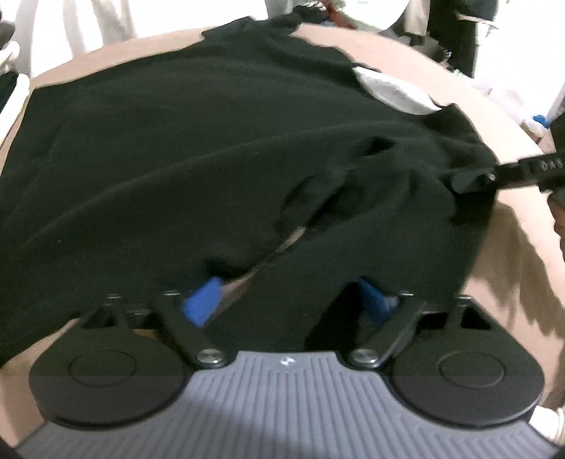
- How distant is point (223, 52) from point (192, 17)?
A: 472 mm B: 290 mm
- A
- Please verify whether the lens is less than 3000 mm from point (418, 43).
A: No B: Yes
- B
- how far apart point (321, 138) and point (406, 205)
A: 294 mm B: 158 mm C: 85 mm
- C
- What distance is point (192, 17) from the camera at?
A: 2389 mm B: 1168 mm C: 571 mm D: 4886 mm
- C
